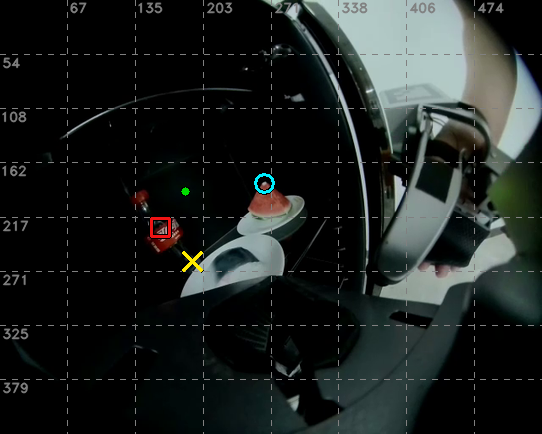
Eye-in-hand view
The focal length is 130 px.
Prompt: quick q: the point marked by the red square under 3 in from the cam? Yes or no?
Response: No.

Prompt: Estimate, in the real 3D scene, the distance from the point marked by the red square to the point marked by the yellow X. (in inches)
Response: approx 2.9 in

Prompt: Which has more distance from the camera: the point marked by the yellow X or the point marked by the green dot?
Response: It would be the point marked by the green dot.

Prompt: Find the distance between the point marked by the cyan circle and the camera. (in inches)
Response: The point marked by the cyan circle sits about 9.3 in away.

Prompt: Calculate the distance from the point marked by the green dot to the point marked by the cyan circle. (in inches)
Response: Close to 6.8 in.

